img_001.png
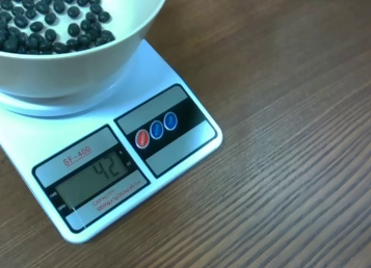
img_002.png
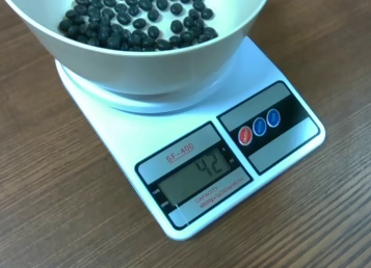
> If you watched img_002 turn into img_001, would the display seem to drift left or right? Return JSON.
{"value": "left"}
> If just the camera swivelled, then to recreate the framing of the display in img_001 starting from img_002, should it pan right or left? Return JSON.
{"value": "right"}
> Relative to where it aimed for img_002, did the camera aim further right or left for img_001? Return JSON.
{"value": "right"}
